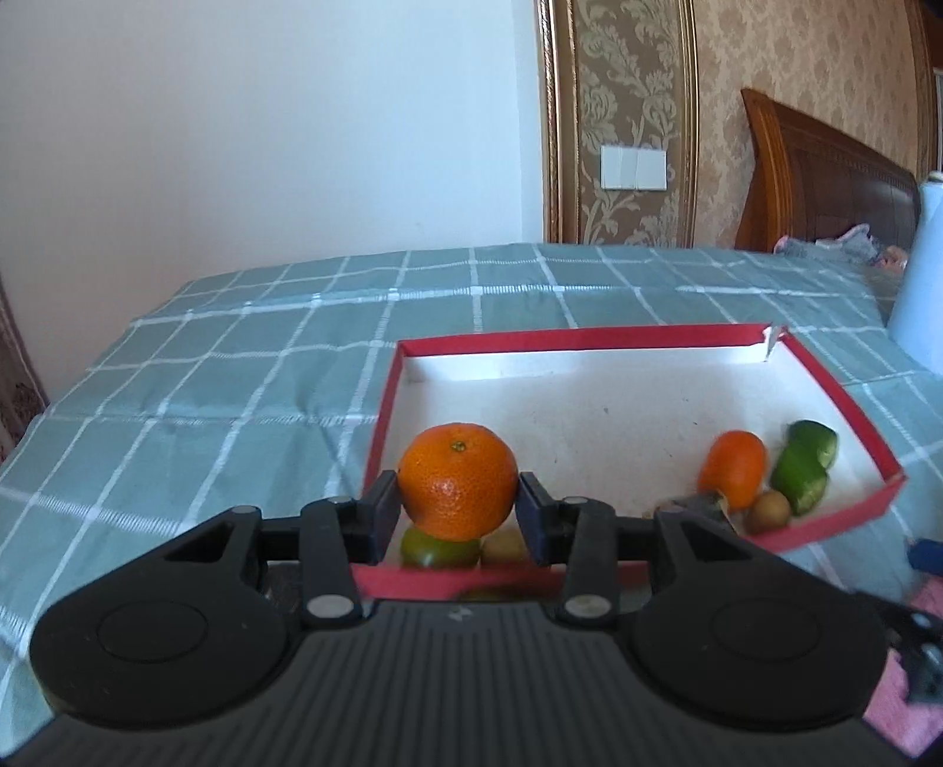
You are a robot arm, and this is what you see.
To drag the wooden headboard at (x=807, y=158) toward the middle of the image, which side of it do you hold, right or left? left
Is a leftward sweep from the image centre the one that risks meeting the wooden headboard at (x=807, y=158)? no
